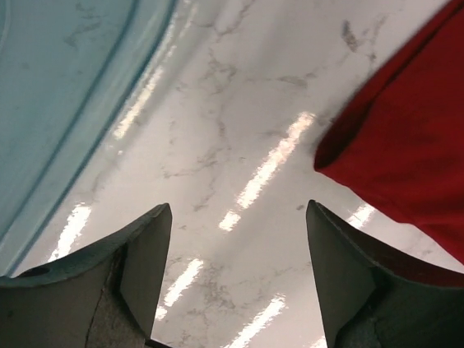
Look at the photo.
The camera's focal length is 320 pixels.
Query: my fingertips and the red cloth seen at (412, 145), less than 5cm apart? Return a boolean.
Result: False
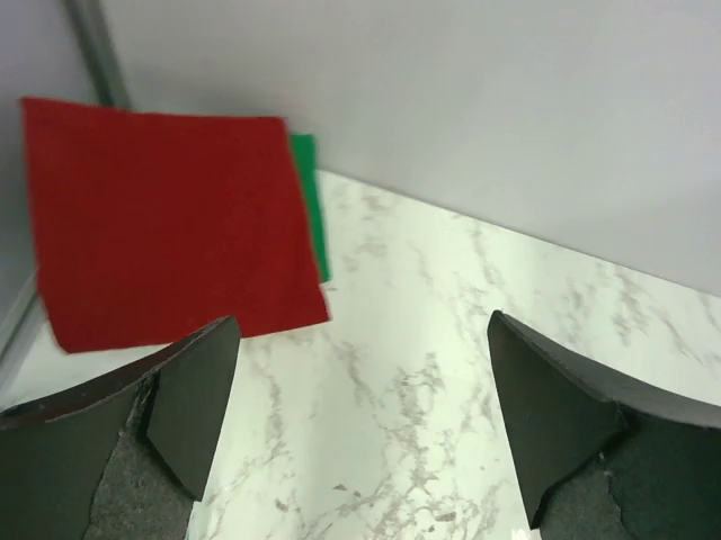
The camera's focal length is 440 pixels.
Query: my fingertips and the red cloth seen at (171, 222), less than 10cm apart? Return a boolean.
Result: False
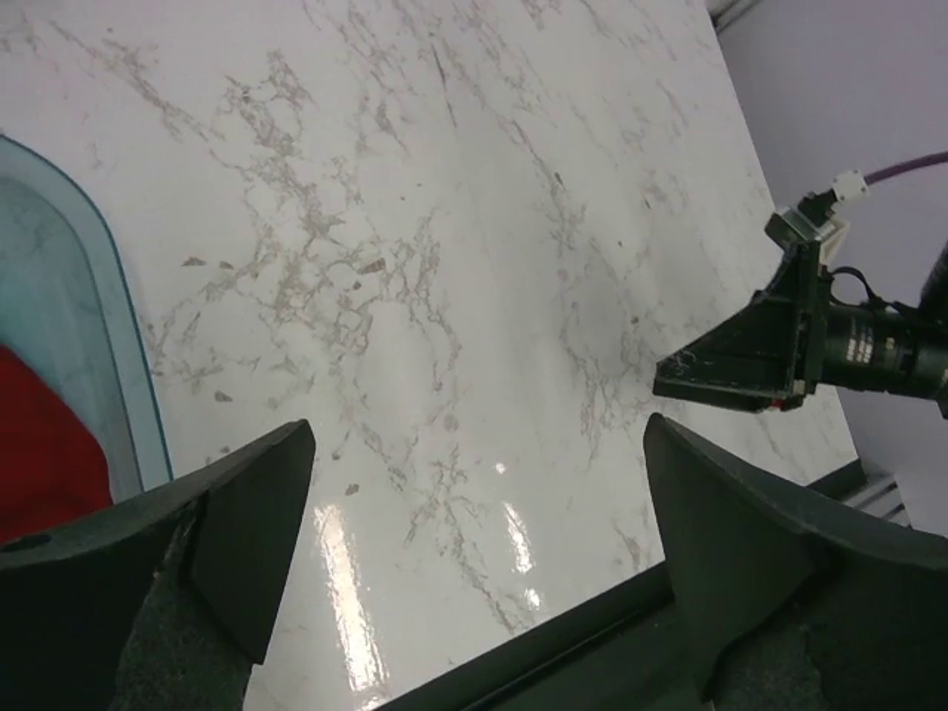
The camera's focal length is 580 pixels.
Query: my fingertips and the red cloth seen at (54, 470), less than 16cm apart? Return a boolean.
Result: False
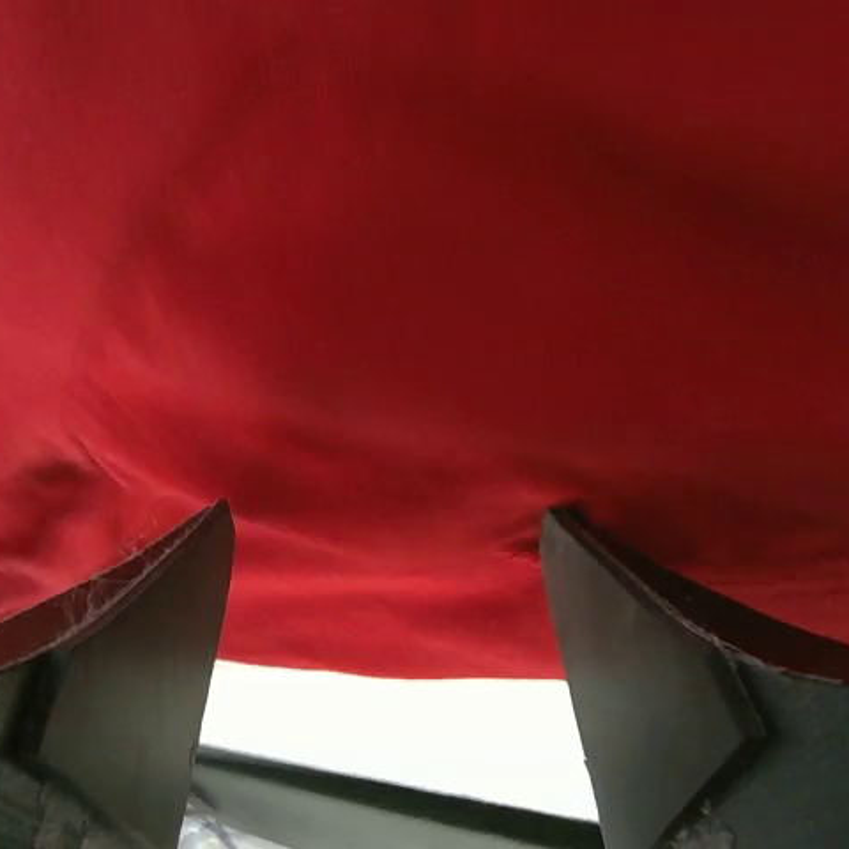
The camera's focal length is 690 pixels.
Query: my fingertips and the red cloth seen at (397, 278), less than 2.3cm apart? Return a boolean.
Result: False
